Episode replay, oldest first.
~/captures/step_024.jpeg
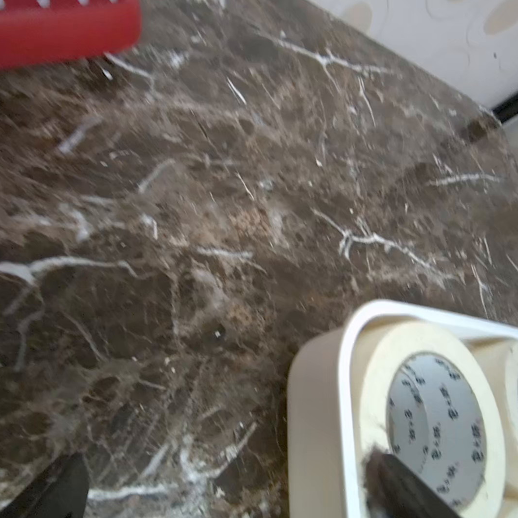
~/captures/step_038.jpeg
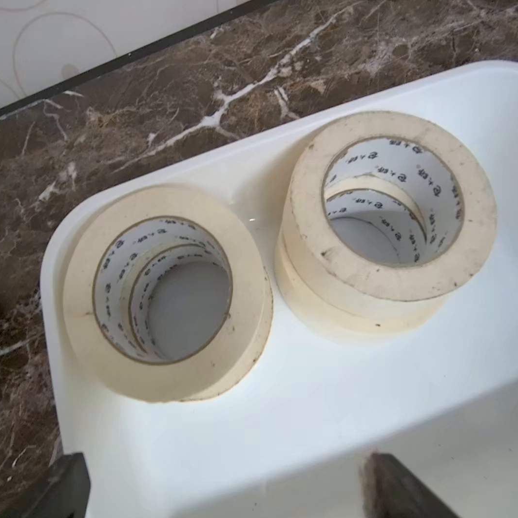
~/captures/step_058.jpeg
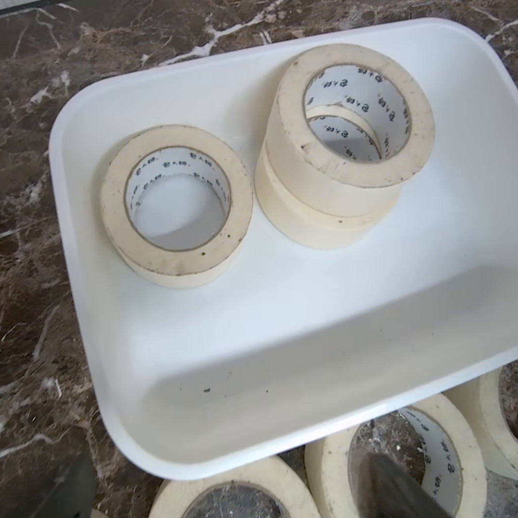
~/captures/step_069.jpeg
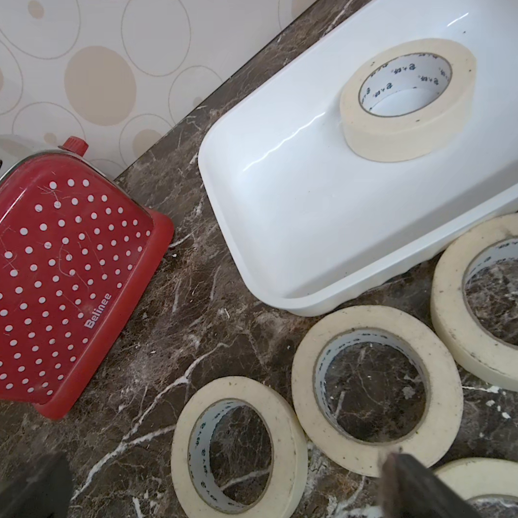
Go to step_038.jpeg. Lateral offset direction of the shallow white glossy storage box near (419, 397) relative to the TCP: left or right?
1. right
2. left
1.
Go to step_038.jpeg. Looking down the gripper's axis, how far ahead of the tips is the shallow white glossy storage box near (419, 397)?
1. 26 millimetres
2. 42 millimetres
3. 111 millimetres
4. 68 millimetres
3.
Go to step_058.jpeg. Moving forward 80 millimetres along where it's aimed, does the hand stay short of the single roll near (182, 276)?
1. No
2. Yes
2.
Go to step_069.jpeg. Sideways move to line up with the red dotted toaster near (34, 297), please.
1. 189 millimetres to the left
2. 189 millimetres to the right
1.
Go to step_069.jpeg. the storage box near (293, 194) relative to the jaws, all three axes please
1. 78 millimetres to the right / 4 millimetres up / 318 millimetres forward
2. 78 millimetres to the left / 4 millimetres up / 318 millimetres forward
1.
